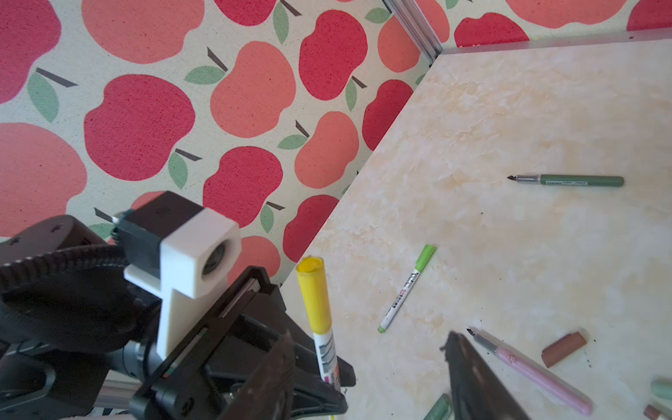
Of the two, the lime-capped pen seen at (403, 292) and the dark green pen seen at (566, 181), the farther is the lime-capped pen.
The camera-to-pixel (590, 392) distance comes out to 238 millimeters.
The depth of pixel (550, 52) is 408 millimeters.
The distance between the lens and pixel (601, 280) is 258 millimeters.
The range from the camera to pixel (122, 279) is 218 millimeters.
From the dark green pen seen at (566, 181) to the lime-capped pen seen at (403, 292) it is 252 millimeters.
